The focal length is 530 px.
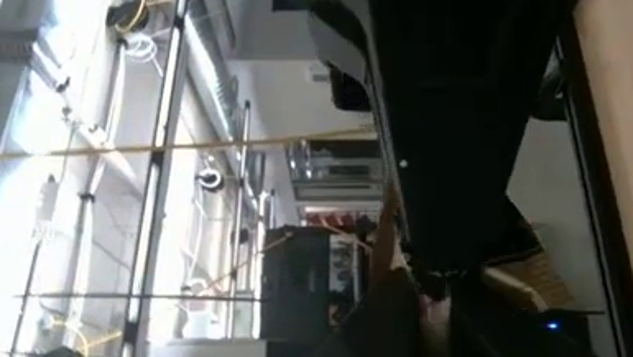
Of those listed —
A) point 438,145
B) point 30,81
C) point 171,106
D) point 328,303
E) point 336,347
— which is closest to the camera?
point 336,347

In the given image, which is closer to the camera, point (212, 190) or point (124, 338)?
point (124, 338)

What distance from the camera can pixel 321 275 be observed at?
2.75m

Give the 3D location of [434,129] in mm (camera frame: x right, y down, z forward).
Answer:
(21, -9, 93)

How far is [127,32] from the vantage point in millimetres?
4036

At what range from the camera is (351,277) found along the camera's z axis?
277.1 centimetres

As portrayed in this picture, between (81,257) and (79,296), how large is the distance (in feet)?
0.88

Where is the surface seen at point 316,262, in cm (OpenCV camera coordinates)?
(0.8, 43.4, 276.6)

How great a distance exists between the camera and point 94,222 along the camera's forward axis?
355.2 cm

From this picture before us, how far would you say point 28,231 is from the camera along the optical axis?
322.7cm

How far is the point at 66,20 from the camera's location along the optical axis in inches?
130.75

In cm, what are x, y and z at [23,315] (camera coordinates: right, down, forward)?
(-162.3, 76.5, 312.1)

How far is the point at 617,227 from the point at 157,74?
4.00 m

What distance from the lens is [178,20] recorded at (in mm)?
4216

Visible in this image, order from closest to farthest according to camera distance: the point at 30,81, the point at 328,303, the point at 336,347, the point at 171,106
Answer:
the point at 336,347, the point at 328,303, the point at 30,81, the point at 171,106

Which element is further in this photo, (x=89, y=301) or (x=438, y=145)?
(x=89, y=301)

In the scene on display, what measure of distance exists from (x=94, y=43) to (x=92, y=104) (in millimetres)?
424

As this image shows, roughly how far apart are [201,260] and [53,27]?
1785 millimetres

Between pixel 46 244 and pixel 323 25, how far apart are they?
3621 mm

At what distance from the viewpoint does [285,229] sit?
2820 millimetres

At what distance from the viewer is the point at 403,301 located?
0.277 feet

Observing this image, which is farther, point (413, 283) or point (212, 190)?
point (212, 190)

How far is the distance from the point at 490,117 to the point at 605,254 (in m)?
0.38
